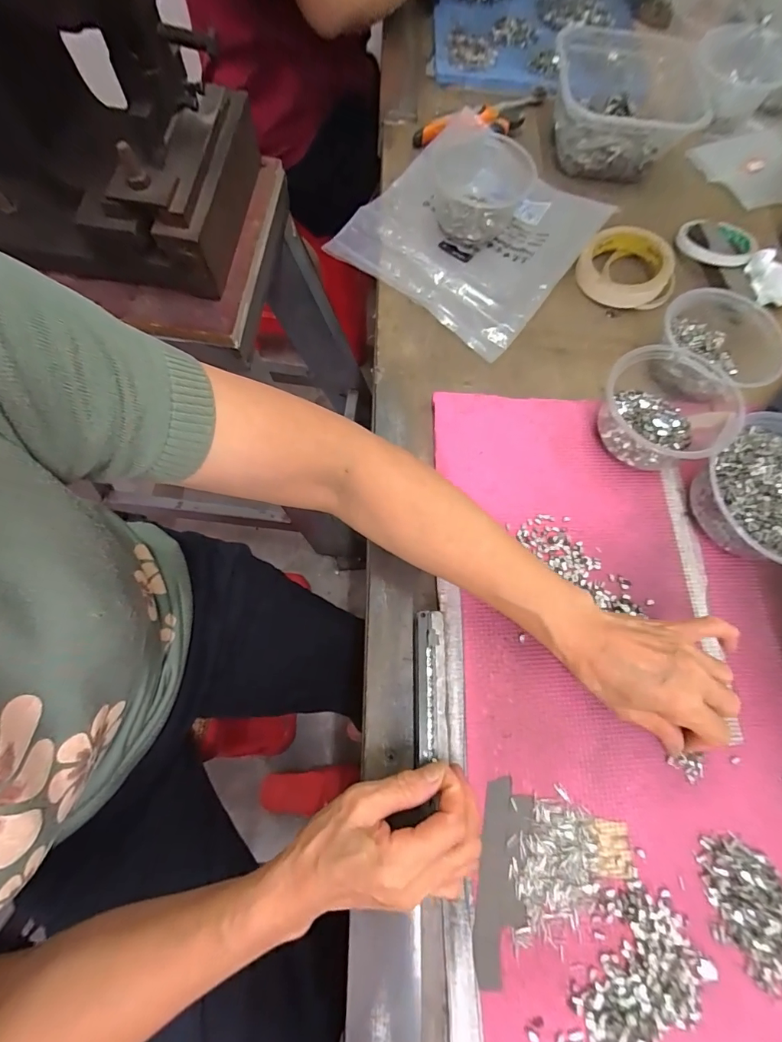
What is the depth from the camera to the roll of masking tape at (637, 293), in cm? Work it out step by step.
Edges: (575, 267), (675, 267)
Physical size parallel to the image plane ≈ 11.4 cm
Size in pixels = 675 - 575 = 100 px
Focal length ≈ 430 px
Depth = focal length * physical size / size in pixels = 430 * 11.4 / 100 = 49.0 cm
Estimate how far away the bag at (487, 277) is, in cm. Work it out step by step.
Edges: (395, 180), (553, 289)
Physical size parallel to the image plane ≈ 22.0 cm
Size in pixels = sqrt((553 - 395)^2 + (289 - 180)^2) = 192 px
Depth = focal length * physical size / size in pixels = 430 * 22.0 / 192 = 49.3 cm
